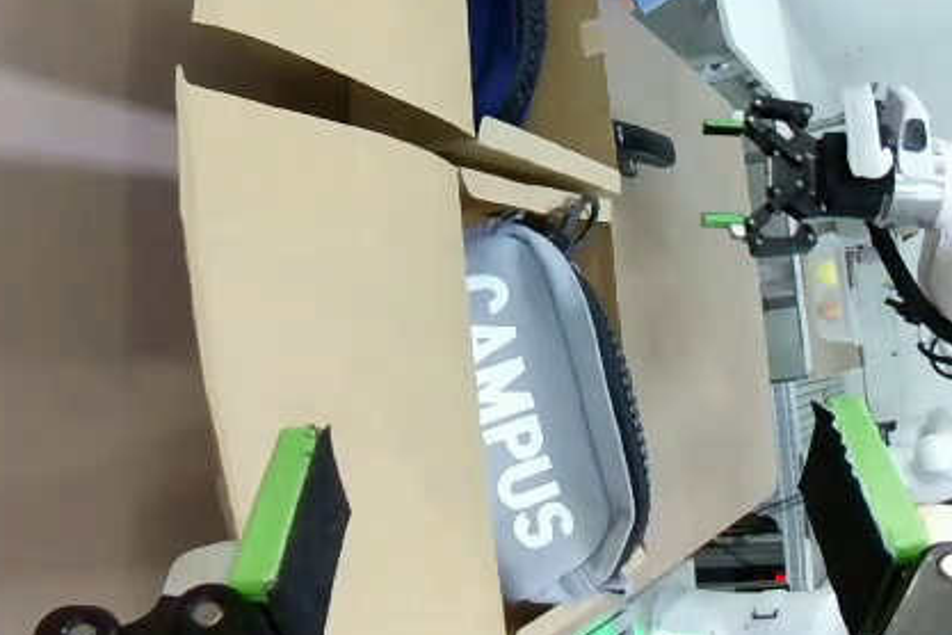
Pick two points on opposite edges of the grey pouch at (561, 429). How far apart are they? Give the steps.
Physical span ≈ 18.6 cm
Edge pixels: (536, 230), (583, 597)
Apparent span = √((583 - 536)² + (597 - 230)²) = 370 px
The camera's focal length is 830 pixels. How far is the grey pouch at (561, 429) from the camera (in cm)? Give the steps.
Depth = focal length × physical span / apparent span = 830 × 18.6 / 370 = 41.7 cm
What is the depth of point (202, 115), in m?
0.217
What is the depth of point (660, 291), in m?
0.848
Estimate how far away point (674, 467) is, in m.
0.810
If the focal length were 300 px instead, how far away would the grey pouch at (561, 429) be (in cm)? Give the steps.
Depth = focal length × physical span / apparent span = 300 × 18.6 / 370 = 15.1 cm
